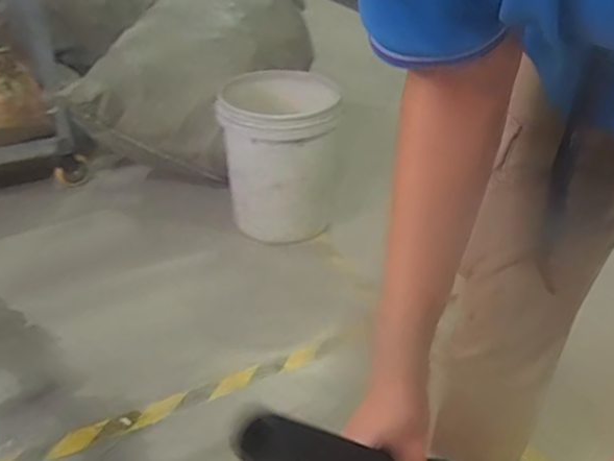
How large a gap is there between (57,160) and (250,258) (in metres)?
0.738

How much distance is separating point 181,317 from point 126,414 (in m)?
0.322

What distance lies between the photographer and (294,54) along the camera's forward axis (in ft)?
6.639

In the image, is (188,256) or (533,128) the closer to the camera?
(533,128)

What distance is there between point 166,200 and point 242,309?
0.542 meters

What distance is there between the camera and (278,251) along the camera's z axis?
1670 millimetres

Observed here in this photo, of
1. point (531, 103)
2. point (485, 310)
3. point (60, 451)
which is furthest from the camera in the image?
point (60, 451)

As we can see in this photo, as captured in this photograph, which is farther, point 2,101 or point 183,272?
point 2,101

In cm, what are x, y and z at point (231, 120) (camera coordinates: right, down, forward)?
(-19.1, -28.1, 155.6)

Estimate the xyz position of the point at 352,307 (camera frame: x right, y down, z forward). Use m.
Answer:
(0.104, 0.173, 1.361)

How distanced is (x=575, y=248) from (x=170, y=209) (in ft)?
4.675

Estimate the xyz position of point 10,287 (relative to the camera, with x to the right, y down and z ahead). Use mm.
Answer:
(-745, 143, 1556)

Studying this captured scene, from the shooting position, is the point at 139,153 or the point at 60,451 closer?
the point at 60,451

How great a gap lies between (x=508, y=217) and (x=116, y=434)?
2.879 ft

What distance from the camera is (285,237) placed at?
1669 millimetres

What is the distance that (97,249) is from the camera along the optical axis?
169.6cm

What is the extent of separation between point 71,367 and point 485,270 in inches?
39.57

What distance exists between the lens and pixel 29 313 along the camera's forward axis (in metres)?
1.468

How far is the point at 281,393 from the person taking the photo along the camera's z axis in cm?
123.7

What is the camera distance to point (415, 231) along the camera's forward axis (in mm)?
452

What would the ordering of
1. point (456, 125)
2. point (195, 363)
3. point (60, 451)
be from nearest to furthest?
point (456, 125), point (60, 451), point (195, 363)

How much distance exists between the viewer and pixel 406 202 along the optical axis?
1.487 ft

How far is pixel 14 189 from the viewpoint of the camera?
72.90 inches
